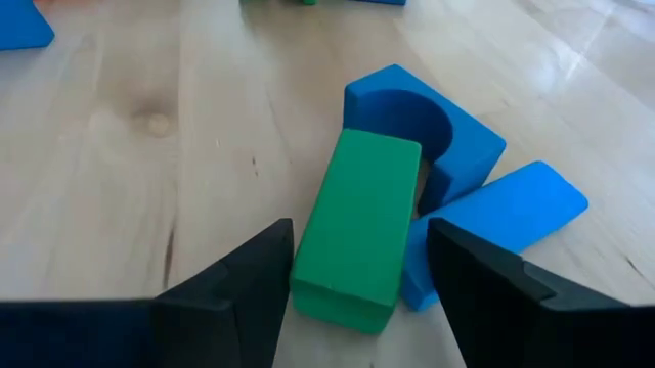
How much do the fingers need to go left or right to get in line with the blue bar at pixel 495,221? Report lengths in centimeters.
Right by 5 centimeters.
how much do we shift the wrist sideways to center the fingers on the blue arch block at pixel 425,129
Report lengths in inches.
Right by 1 inch.
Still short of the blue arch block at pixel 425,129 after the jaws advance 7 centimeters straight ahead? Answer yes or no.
No.
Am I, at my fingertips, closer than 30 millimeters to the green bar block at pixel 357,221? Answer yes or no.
Yes.
